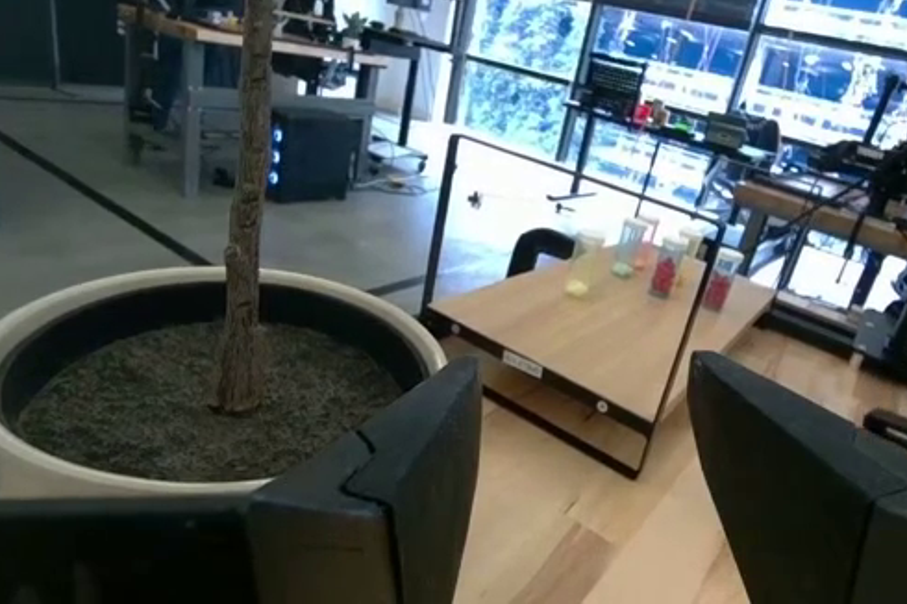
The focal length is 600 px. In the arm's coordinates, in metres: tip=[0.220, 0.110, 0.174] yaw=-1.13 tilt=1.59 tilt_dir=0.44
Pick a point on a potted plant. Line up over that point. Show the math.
Potted plant: pixel (130, 399)
Where the gripper would land: below the image
Gap right in the image ≈ -0.118 m
Gap up in the image ≈ 0.060 m
Image right, in the arm's axes = (cos(yaw), sin(yaw)) = (cos(-1.13), sin(-1.13)) = (0.427, -0.904)
Image up, in the arm's axes = (-sin(yaw), cos(yaw)) = (0.904, 0.427)
Move = gap right × image right + gap up × image up = -0.118 × (0.427, -0.904) + 0.060 × (0.904, 0.427) = (0.004, 0.132) m
Target = tip + move = (0.220, 0.110) + (0.004, 0.132) = (0.224, 0.242) m
Distance to move = √(0.004² + 0.132²) = 0.132 m
Lined up already (within 0.02 m)? 0.132 ≥ 0.02, so no
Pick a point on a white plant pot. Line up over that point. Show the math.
White plant pot: pixel (24, 473)
Where the gripper would land: below the image
Gap right in the image ≈ -0.111 m
Gap up in the image ≈ 0.013 m
Image right, in the arm's axes = (cos(yaw), sin(yaw)) = (cos(-1.13), sin(-1.13)) = (0.427, -0.904)
Image up, in the arm's axes = (-sin(yaw), cos(yaw)) = (0.904, 0.427)
Move = gap right × image right + gap up × image up = -0.111 × (0.427, -0.904) + 0.013 × (0.904, 0.427) = (-0.036, 0.106) m
Target = tip + move = (0.220, 0.110) + (-0.036, 0.106) = (0.184, 0.216) m
Distance to move = √((-0.036)² + 0.106²) = 0.112 m
Lined up already (within 0.02 m)? 0.112 ≥ 0.02, so no
